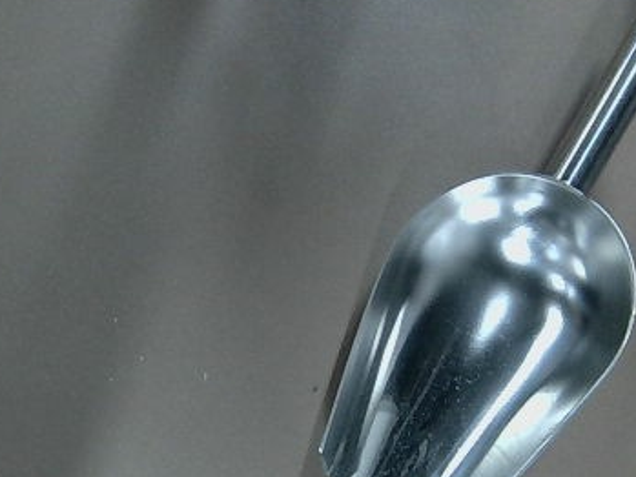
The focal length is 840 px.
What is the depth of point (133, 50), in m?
0.34
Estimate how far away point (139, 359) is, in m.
0.34
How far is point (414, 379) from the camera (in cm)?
33.4
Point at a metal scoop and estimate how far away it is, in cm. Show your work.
Location: (496, 319)
Endpoints: (466, 185), (631, 320)
Apparent size = sqrt((631 - 466)**2 + (320 - 185)**2) = 213 px
Physical size ~ 8.1 cm
Depth = focal length * physical size / apparent size = 840 * 8.1 / 213 = 31.9 cm
